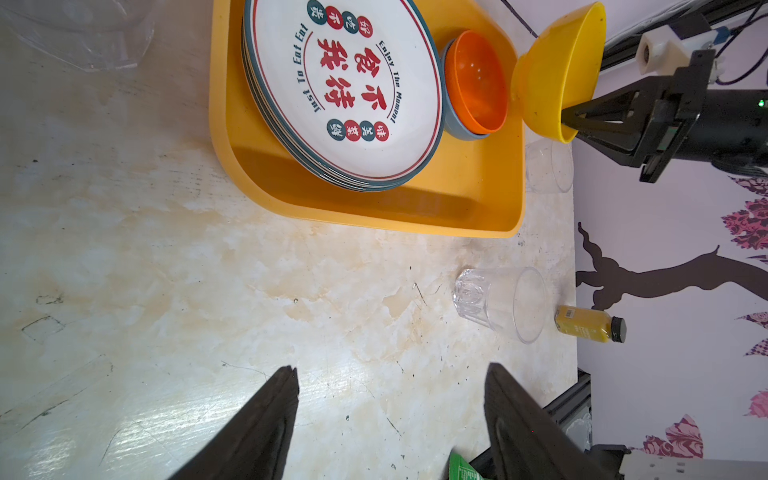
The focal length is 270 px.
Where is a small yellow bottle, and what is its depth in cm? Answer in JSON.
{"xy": [580, 322], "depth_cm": 52.6}
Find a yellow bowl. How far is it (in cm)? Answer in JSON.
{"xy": [556, 72], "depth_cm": 23.0}
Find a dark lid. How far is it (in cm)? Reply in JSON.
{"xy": [617, 324], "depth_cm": 48.8}
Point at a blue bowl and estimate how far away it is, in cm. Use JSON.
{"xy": [454, 127], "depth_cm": 32.9}
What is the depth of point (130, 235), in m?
0.176
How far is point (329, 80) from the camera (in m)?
0.237
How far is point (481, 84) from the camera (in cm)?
34.7
